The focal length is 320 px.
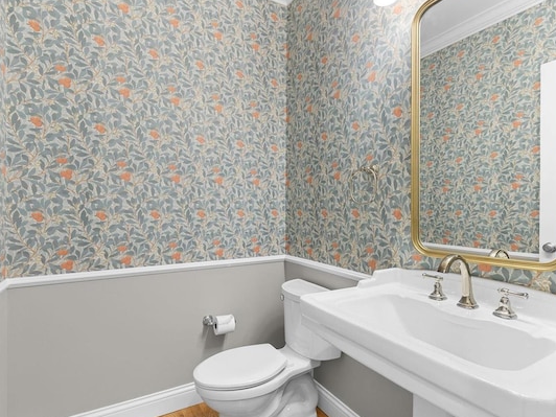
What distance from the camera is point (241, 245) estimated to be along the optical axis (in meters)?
2.11

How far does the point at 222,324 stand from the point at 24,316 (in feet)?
3.12

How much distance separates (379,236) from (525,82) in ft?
2.64

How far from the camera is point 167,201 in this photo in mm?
1871

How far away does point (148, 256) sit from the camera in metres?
1.83

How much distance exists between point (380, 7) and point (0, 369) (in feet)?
7.74

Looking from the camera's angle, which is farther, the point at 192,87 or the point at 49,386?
the point at 192,87

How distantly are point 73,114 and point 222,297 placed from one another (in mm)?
1281

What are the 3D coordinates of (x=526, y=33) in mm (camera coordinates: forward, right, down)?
(1045, 807, -566)

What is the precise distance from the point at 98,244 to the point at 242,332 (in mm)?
1003

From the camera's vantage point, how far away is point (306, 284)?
1902 mm

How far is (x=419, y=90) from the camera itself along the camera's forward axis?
1365 mm

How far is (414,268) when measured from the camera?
1387mm

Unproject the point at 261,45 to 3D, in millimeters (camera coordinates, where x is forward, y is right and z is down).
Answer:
(2176, -106, -1084)

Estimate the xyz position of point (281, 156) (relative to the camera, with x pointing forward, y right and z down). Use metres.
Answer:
(2.26, 0.03, -0.36)

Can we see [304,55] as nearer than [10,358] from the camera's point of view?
No

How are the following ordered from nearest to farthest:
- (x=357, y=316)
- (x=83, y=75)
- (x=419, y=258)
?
(x=357, y=316) → (x=419, y=258) → (x=83, y=75)

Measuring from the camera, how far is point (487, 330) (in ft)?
3.23

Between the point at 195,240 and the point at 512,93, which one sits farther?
the point at 195,240

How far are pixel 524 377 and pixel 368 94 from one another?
1334 millimetres

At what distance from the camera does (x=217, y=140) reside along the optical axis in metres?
2.02

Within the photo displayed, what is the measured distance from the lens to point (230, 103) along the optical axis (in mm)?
2061

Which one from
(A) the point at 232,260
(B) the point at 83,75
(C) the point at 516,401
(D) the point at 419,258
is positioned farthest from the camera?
(A) the point at 232,260
